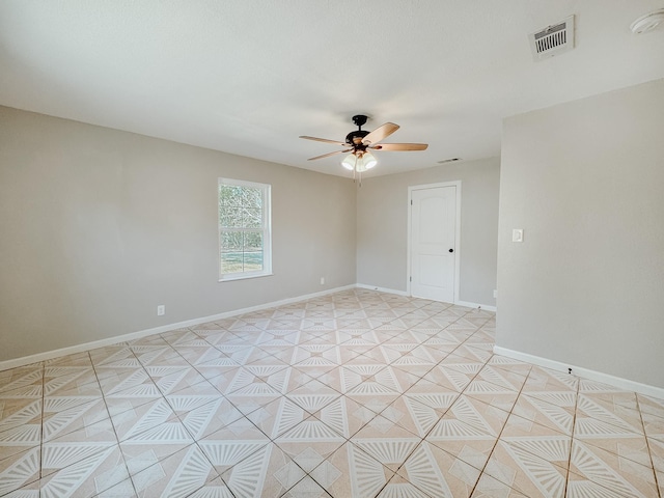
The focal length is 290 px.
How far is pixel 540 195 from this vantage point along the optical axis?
2654mm

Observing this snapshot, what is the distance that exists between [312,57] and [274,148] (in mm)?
2139

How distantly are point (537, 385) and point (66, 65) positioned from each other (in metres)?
4.28

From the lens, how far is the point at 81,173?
9.78 feet

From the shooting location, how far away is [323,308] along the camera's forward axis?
469cm

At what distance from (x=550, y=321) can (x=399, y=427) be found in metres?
1.84

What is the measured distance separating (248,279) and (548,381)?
3757 mm

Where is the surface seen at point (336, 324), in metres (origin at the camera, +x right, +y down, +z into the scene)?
(0.06, 1.03, 3.93)

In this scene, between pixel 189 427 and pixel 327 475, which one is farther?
pixel 189 427

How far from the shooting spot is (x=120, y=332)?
3.27 meters

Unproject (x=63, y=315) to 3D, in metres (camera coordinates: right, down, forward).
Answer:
(-2.72, 0.68, 2.92)

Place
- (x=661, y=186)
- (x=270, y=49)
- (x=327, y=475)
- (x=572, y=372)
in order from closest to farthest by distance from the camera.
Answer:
(x=327, y=475)
(x=270, y=49)
(x=661, y=186)
(x=572, y=372)

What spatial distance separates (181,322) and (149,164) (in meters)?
1.99

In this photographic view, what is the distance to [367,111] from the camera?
267cm

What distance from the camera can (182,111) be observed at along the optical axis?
8.90ft

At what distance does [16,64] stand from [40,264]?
176 cm

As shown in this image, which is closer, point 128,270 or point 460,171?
point 128,270

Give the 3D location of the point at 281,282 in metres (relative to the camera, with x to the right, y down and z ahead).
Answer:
(-0.86, 0.57, 4.88)

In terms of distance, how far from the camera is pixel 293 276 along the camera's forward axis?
5.06 m

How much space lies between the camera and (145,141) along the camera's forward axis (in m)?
3.38

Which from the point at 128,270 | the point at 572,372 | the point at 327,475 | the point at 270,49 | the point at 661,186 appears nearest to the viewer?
the point at 327,475

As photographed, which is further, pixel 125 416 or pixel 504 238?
pixel 504 238

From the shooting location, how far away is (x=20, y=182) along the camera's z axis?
2.67 metres
